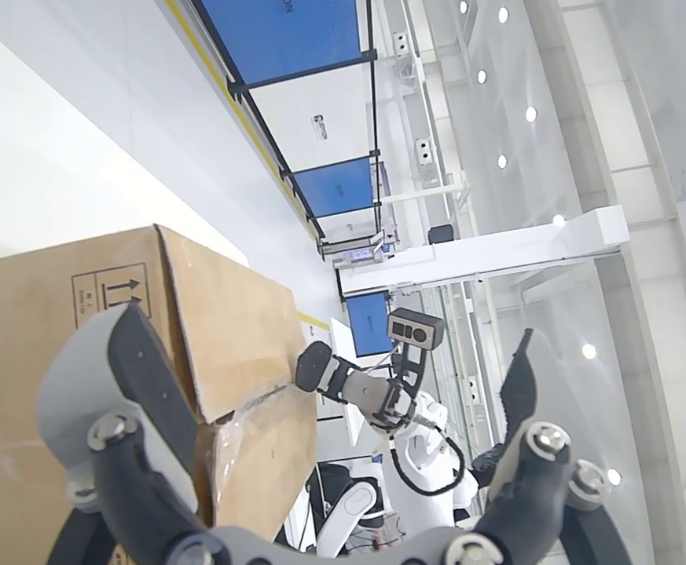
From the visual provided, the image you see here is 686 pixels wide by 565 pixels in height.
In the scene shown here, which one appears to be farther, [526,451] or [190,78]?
[190,78]

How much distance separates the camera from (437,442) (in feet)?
1.641

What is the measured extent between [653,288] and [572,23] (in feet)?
12.209

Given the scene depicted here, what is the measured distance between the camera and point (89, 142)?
0.405 meters

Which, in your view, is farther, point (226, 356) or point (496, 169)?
point (496, 169)

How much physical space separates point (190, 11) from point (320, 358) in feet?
9.259

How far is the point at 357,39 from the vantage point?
2816mm

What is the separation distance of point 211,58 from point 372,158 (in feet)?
7.008

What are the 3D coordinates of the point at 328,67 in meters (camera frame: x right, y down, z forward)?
(-0.112, -1.675, 3.030)

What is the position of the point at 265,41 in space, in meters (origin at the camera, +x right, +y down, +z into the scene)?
(-0.539, -1.680, 2.691)

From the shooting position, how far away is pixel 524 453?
2.78 inches

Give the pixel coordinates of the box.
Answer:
[62, 337]

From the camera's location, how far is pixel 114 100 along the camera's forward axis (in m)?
1.504

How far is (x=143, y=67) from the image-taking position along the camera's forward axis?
5.797 feet

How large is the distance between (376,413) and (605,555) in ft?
1.196

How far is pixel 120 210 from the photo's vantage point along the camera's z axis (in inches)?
17.09

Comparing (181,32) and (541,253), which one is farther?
(541,253)

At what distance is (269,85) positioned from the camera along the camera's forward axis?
3096 millimetres
